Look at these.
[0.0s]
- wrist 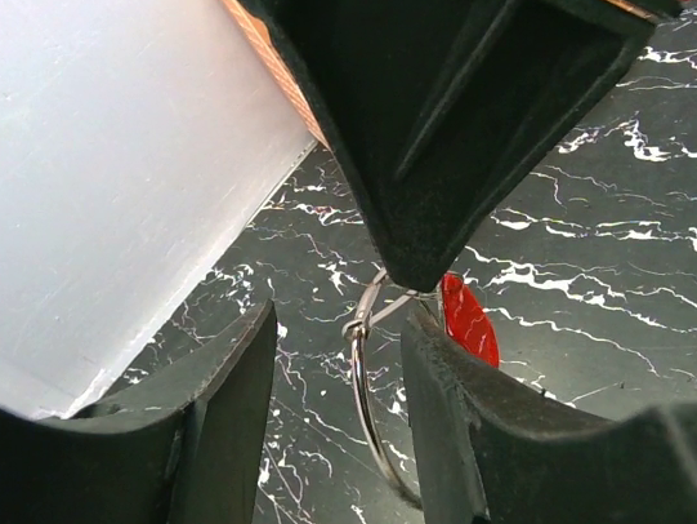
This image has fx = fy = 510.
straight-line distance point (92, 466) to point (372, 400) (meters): 0.375
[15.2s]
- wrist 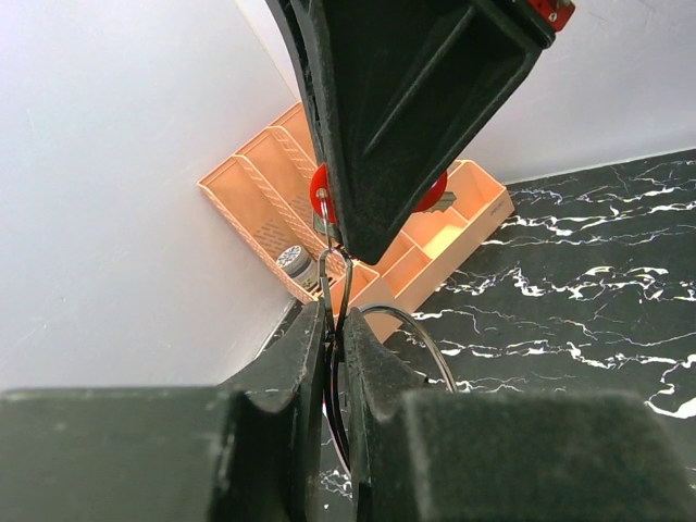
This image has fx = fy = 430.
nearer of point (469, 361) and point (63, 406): point (63, 406)
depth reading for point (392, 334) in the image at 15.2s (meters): 0.603
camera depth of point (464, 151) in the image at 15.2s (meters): 0.768
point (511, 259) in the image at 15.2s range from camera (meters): 0.581
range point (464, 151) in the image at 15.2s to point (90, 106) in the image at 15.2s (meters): 0.611
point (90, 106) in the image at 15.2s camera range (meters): 0.620
